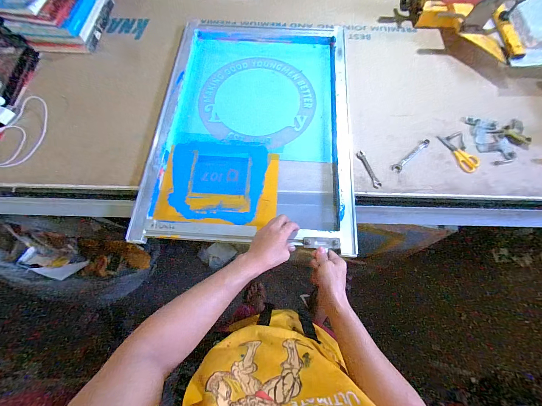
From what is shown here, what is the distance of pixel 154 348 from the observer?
324 millimetres

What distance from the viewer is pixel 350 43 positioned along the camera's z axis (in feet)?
2.500

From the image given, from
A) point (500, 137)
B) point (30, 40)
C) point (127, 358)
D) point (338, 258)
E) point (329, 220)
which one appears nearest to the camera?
point (127, 358)

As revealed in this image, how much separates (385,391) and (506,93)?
90.6 centimetres

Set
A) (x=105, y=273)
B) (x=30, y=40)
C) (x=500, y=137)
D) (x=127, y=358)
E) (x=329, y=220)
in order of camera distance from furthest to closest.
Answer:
(x=105, y=273)
(x=30, y=40)
(x=500, y=137)
(x=329, y=220)
(x=127, y=358)

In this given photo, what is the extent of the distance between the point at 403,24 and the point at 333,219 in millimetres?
758

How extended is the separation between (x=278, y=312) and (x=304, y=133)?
491 millimetres

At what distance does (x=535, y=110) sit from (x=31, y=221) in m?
1.690

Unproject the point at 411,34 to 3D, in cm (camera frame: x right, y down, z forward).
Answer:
(47.9, -57.7, 80.5)

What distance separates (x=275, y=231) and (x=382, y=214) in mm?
321

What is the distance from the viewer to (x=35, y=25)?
74.9 centimetres

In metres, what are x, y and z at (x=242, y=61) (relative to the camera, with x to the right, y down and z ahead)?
(-0.091, -0.462, 0.768)

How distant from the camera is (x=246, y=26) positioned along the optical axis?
81.3 cm

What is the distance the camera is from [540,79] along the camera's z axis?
739 mm

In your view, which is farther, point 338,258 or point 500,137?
point 500,137

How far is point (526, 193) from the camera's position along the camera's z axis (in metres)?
0.609

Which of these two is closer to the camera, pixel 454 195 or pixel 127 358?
pixel 127 358

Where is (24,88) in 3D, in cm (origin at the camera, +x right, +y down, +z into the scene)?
(-77.6, -36.2, 74.5)

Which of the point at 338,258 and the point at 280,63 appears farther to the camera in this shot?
the point at 280,63

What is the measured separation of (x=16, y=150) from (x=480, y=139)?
1.314 meters

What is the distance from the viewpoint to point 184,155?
0.650 metres

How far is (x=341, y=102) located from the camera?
2.267ft

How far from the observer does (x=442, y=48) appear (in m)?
0.811
